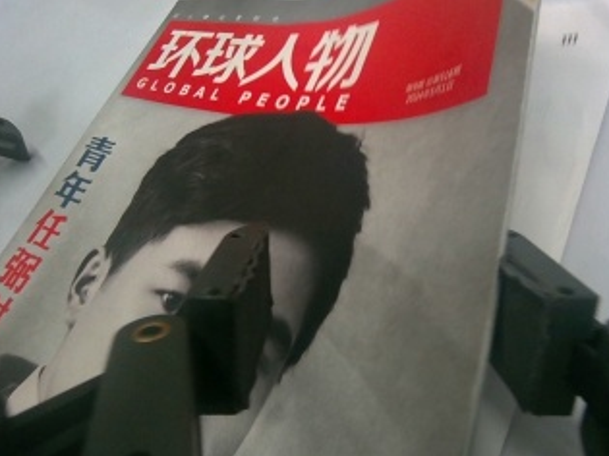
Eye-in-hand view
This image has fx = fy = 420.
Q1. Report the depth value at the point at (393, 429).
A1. 3.2 inches.

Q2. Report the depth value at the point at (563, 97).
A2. 4.9 inches.

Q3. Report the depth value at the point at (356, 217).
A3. 4.4 inches.

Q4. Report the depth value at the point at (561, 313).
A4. 2.5 inches.

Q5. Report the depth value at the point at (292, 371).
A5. 3.8 inches.

